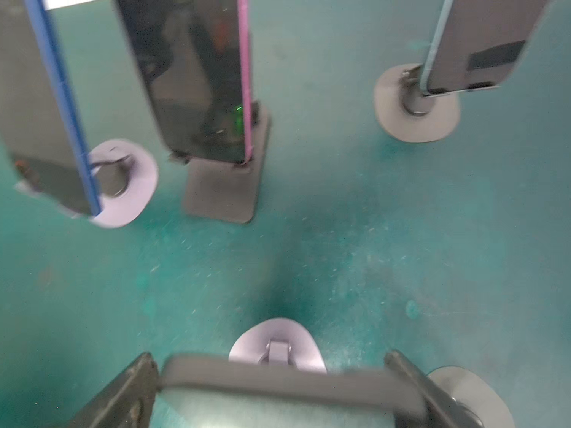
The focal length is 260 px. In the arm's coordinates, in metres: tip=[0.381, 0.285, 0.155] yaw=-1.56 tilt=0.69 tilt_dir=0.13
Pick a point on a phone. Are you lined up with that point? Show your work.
Phone: pixel (188, 37)
Where the gripper would land if lowered vertically: (281, 315)
Offset right in the picture ~ -0.046 m
Offset up in the picture ~ 0.157 m
Picture right, in the arm's axes = (cos(yaw), sin(yaw)) = (cos(-1.56), sin(-1.56)) = (0.011, -1.000)
Picture up, in the arm's axes = (-sin(yaw), cos(yaw)) = (1.000, 0.011)
Move = offset right * picture right + offset up * picture up = -0.046 * (0.011, -1.000) + 0.157 * (1.000, 0.011) = (0.156, 0.048) m
New position = tip + move = (0.381, 0.285) + (0.156, 0.048) = (0.537, 0.333) m
Distance to move = sqrt(0.156**2 + 0.048**2) = 0.163 m
Lined up (within 0.02 m)? 0.163 >= 0.02, so no
